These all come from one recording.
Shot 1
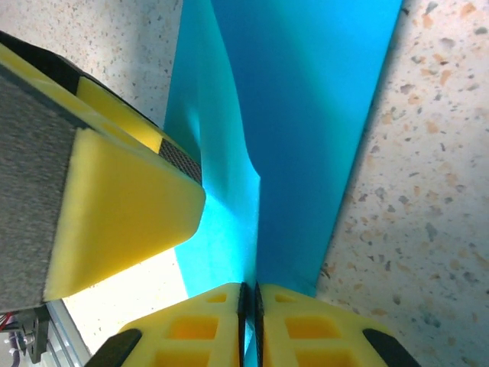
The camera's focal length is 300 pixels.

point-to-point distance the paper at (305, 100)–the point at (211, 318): 67 mm
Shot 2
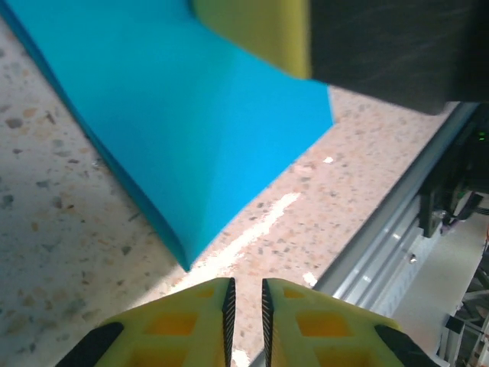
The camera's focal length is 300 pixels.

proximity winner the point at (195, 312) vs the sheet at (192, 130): The point at (195, 312)
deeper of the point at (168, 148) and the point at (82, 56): The point at (168, 148)
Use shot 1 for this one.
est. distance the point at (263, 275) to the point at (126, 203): 61 mm
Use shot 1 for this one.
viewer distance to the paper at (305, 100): 92 mm
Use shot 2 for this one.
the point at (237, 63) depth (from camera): 99 mm
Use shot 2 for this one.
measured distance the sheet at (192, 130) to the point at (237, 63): 27 mm
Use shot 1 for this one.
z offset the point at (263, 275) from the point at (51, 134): 55 mm
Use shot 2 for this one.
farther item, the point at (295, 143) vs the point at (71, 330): The point at (295, 143)
